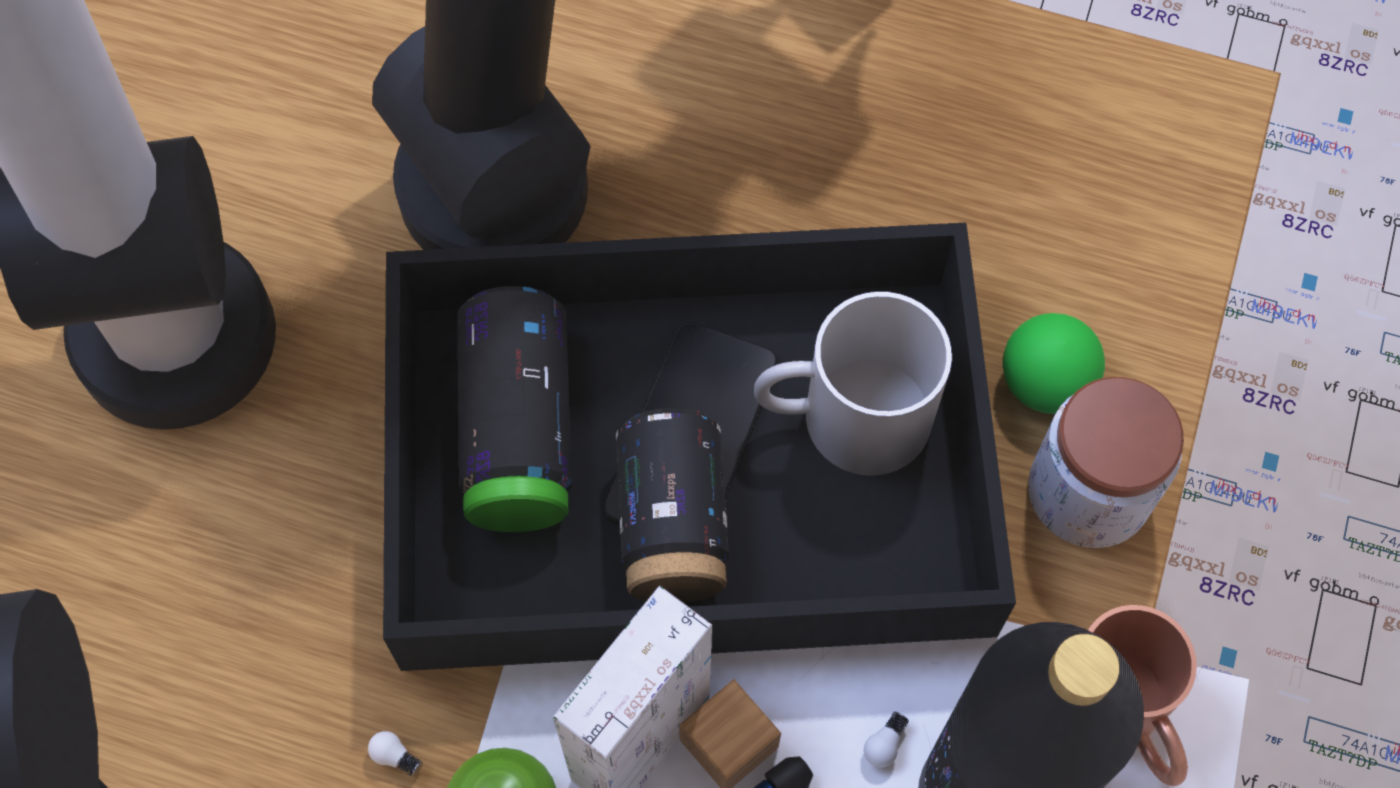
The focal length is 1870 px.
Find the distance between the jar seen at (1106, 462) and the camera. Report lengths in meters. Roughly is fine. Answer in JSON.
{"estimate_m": 1.13}

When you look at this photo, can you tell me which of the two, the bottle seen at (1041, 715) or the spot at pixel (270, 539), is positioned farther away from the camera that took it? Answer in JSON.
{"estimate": "spot at pixel (270, 539)"}

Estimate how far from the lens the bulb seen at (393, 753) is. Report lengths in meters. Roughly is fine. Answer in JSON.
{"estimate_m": 1.15}

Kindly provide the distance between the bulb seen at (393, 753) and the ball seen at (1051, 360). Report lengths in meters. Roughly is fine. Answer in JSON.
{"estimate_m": 0.48}

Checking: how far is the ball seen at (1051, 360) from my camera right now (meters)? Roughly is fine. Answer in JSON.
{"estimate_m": 1.21}

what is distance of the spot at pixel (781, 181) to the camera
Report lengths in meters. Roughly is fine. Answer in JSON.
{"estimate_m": 1.33}

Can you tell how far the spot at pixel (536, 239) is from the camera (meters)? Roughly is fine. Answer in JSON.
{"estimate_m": 1.27}

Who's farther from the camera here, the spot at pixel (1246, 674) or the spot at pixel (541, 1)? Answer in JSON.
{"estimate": "spot at pixel (1246, 674)"}

